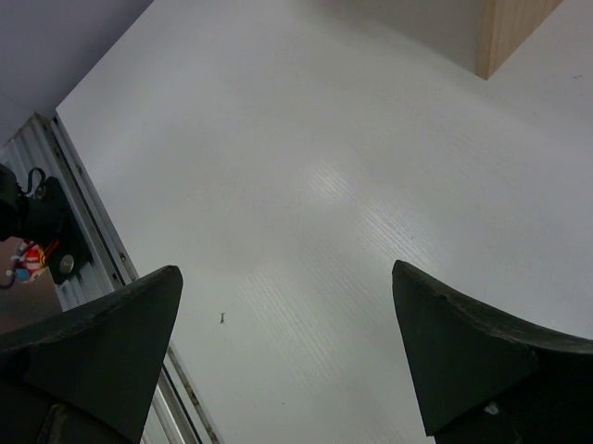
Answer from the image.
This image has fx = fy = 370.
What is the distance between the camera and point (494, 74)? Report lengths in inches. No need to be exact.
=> 15in
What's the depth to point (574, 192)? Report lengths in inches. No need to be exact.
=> 12in
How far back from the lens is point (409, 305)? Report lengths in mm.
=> 127mm
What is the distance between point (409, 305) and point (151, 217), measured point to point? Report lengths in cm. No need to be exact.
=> 45cm
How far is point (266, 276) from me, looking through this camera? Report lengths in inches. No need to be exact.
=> 16in
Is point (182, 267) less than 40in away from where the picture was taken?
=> Yep
